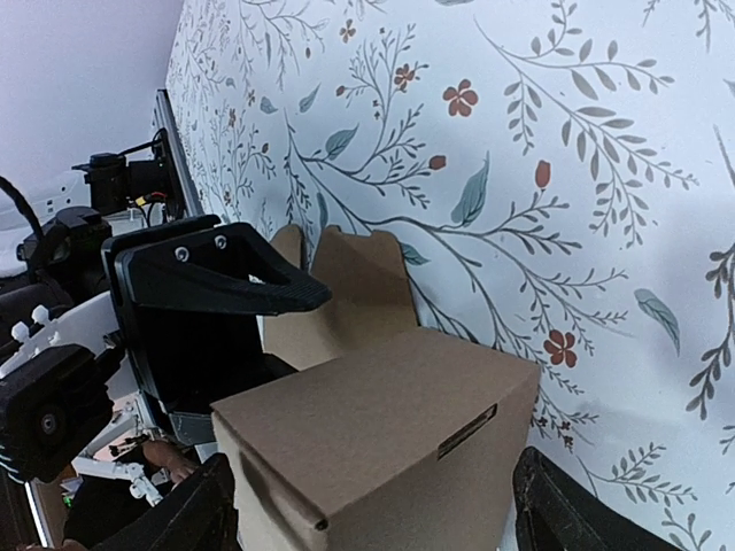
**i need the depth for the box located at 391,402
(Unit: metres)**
about 0.12 metres

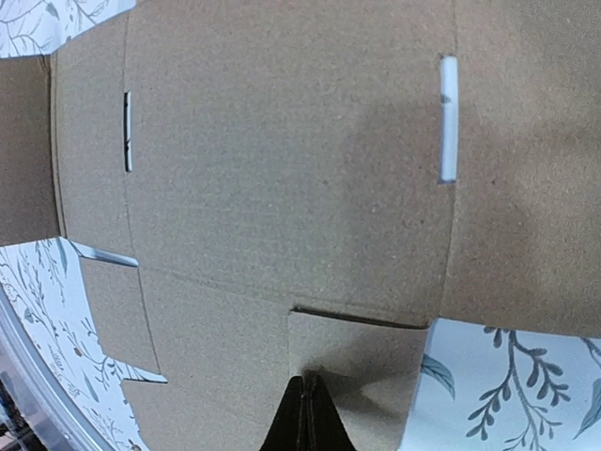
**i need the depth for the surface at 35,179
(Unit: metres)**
about 0.12 metres

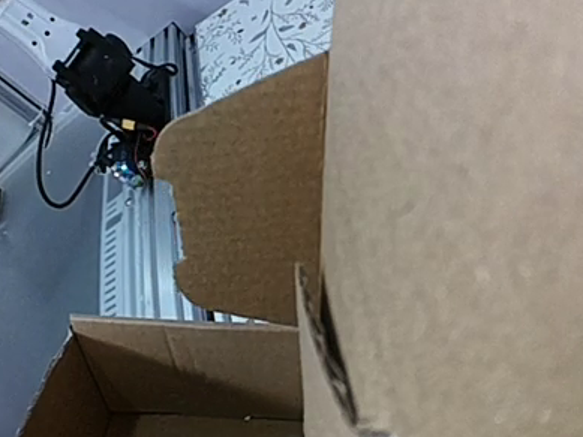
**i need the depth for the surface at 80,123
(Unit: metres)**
about 0.78 metres

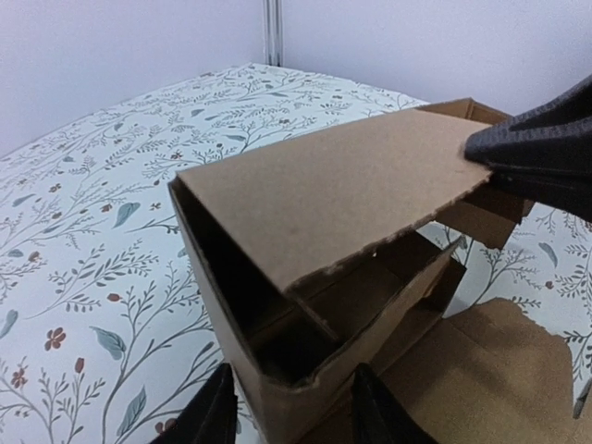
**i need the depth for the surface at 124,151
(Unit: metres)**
about 0.33 metres

